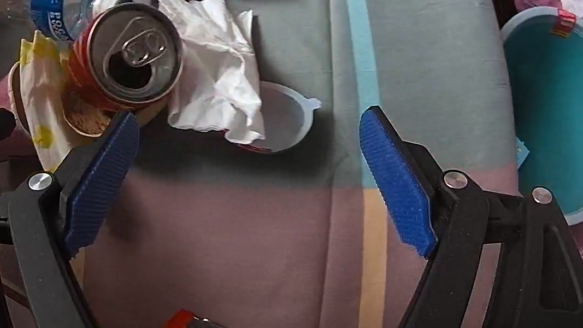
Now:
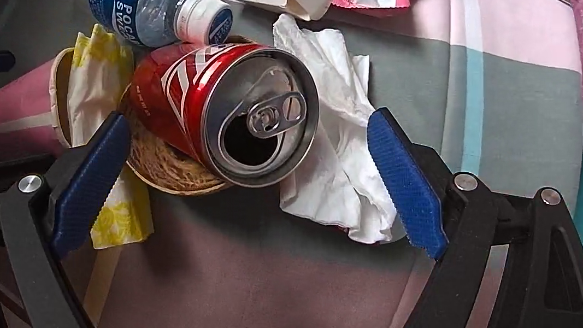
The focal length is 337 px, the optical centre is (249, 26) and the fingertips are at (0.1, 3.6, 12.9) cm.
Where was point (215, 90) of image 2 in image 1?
[94, 39]
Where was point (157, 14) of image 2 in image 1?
[80, 15]
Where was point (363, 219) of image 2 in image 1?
[240, 125]
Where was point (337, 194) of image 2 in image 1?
[215, 108]
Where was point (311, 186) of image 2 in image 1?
[191, 104]
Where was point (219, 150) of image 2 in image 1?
[108, 80]
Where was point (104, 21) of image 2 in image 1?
[46, 32]
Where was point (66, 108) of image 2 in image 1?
[22, 97]
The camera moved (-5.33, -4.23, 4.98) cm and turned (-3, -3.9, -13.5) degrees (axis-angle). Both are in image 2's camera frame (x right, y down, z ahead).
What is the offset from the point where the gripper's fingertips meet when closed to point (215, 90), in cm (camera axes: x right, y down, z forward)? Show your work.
In image 1: (94, 39)
Lens distortion: significant, but it mostly cancels in the depth
Without the rotation = (94, 39) rotated by (3, 3.9, 13.5) degrees = (124, -12)
Parallax in y = -12 − 90 = -102 px
Pixels from centre = -12 − 26 = -38 px
Depth = (focal length × move down − pixels from centre × move ahead) / parallax = (337 × (-4.23) − (-38) × 4.98) / (-102) = (-1425.51 − (-189.24)) / (-102) = -1236.27 / (-102) = 12.1 cm
Right of the camera = (x − centre x) × depth / focal length = (215 − 249) × 12.1 / 337 = -1.2 cm
Down from the camera = (y − centre y) × depth / focal length = (90 − 26) × 12.1 / 337 = 2.3 cm
Offset = (right, down, depth) − fingertips = (-1.2, 2.3, 12.1) − (0.1, 3.6, 12.9) = (-1.3, -1.3, -0.8) cm
Between the fingers? maybe
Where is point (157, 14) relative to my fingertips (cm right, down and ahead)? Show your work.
In image 1: (80, 15)
Lens distortion: too large to triangulate
Depth by eye ≈ 19.3 cm
Right of the camera = (x − centre x) × depth / focal length = (157 − 249) × 19.3 / 337 = -5.3 cm
Down from the camera = (y − centre y) × depth / focal length = (14 − 26) × 19.3 / 337 = -0.7 cm
Offset = (right, down, depth) − fingertips = (-5.3, -0.7, 19.3) − (0.1, 3.6, 12.9) = (-5.4, -4.3, 6.4) cm
Between the fingers? no
